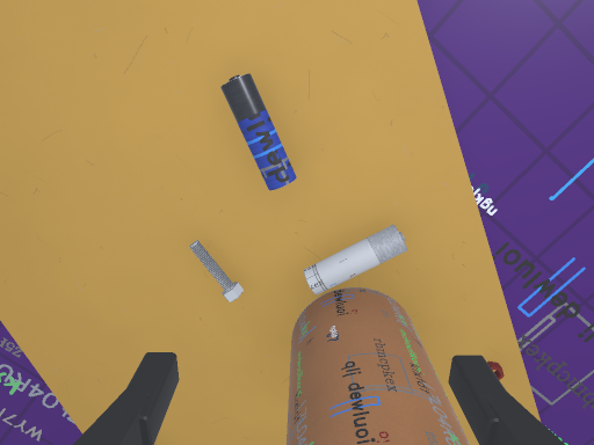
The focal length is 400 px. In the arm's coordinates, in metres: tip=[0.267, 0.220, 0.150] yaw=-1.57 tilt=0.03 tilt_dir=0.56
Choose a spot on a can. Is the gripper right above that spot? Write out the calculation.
Can: at (364, 377)
Spot straight below the gripper: (309, 248)
Error right in the picture ≈ 0.019 m
Error up in the picture ≈ -0.020 m
Picture right, in the arm's axes = (cos(yaw), sin(yaw)) = (cos(-1.57), sin(-1.57)) = (0.001, -1.000)
Picture up, in the arm's axes = (-sin(yaw), cos(yaw)) = (1.000, 0.001)
Move = error right × picture right + error up × picture up = 0.019 × (0.001, -1.000) + (-0.020) × (1.000, 0.001) = (-0.020, -0.019) m
Goal = tip + move = (0.267, 0.220) + (-0.020, -0.019) = (0.247, 0.201) m
Length of the move = √((-0.020)² + (-0.019)²) = 0.028 m
Lined up (within 0.02 m)? 0.028 ≥ 0.02, so no
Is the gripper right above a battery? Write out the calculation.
Battery: at (355, 260)
Spot straight below the gripper: (309, 248)
Error right in the picture ≈ 0.022 m
Error up in the picture ≈ 0.000 m
Picture right, in the arm's axes = (cos(yaw), sin(yaw)) = (cos(-1.57), sin(-1.57)) = (0.001, -1.000)
Picture up, in the arm's axes = (-sin(yaw), cos(yaw)) = (1.000, 0.001)
Move = error right × picture right + error up × picture up = 0.022 × (0.001, -1.000) + 0.000 × (1.000, 0.001) = (0.000, -0.022) m
Goal = tip + move = (0.267, 0.220) + (0.000, -0.022) = (0.267, 0.198) m
Length of the move = √(0.000² + (-0.022)²) = 0.022 m
Lined up (within 0.02 m)? 0.022 ≥ 0.02, so no
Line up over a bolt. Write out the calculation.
Bolt: at (217, 272)
Spot straight below the gripper: (309, 248)
Error right in the picture ≈ -0.046 m
Error up in the picture ≈ -0.011 m
Picture right, in the arm's axes = (cos(yaw), sin(yaw)) = (cos(-1.57), sin(-1.57)) = (0.001, -1.000)
Picture up, in the arm's axes = (-sin(yaw), cos(yaw)) = (1.000, 0.001)
Move = error right × picture right + error up × picture up = -0.046 × (0.001, -1.000) + (-0.011) × (1.000, 0.001) = (-0.011, 0.046) m
Goal = tip + move = (0.267, 0.220) + (-0.011, 0.046) = (0.256, 0.266) m
Length of the move = √((-0.011)² + 0.046²) = 0.047 m
Lined up already (within 0.02 m)? 0.047 ≥ 0.02, so no
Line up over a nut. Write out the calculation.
Nut: at (497, 369)
Spot straight below the gripper: (309, 248)
Error right in the picture ≈ 0.103 m
Error up in the picture ≈ -0.067 m
Picture right, in the arm's axes = (cos(yaw), sin(yaw)) = (cos(-1.57), sin(-1.57)) = (0.001, -1.000)
Picture up, in the arm's axes = (-sin(yaw), cos(yaw)) = (1.000, 0.001)
Move = error right × picture right + error up × picture up = 0.103 × (0.001, -1.000) + (-0.067) × (1.000, 0.001) = (-0.067, -0.103) m
Goal = tip + move = (0.267, 0.220) + (-0.067, -0.103) = (0.200, 0.117) m
Length of the move = √((-0.067)² + (-0.103)²) = 0.123 m
Lined up already (within 0.02 m)? 0.123 ≥ 0.02, so no
